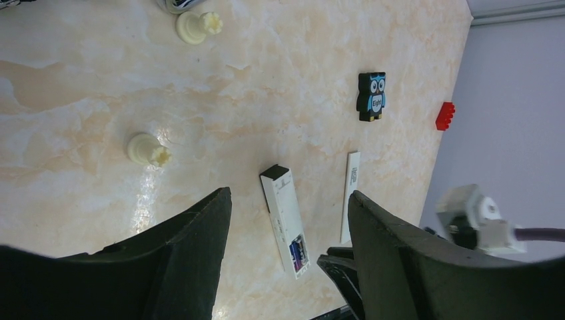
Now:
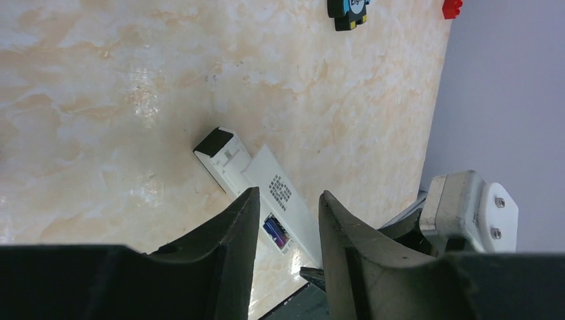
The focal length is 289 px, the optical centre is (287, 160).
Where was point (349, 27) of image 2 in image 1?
[369, 120]
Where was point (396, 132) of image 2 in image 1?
[392, 209]
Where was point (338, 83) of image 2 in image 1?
[355, 156]
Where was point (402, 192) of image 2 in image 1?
hidden
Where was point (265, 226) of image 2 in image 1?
[290, 247]
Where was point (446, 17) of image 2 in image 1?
[438, 128]
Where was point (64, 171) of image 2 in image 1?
[193, 164]
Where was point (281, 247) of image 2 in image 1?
[296, 270]
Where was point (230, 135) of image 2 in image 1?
[287, 170]
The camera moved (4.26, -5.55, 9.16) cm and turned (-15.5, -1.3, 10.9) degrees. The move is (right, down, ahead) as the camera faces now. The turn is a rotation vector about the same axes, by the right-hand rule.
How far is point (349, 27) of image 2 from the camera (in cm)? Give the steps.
In image 1: (369, 120)
Lens distortion: small
Corrected for the turn = (369, 120) rotated by (15.5, 1.3, -10.9) degrees = (366, 17)
Parallax in x = 366 - 349 = 17 px
Pixels from centre = 366 - 287 = 79 px
Depth = (focal length × move right - pixels from centre × move ahead) / parallax = (289 × 4.26 - 79 × 9.16) / 17 = (1231.14 - 723.64) / 17 = 507.5 / 17 = 29.9 cm
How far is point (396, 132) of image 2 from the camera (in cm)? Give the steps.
In image 1: (392, 209)
Lens distortion: small
Corrected for the turn = (392, 209) rotated by (15.5, 1.3, -10.9) degrees = (399, 109)
Parallax in y = 109 - 132 = -23 px
Pixels from centre = 109 - 160 = -51 px
Depth = (focal length × move down - pixels from centre × move ahead) / parallax = (289 × (-5.55) - (-51) × 9.16) / (-23) = (-1603.95 - (-467.16)) / (-23) = -1136.79 / (-23) = 49.4 cm
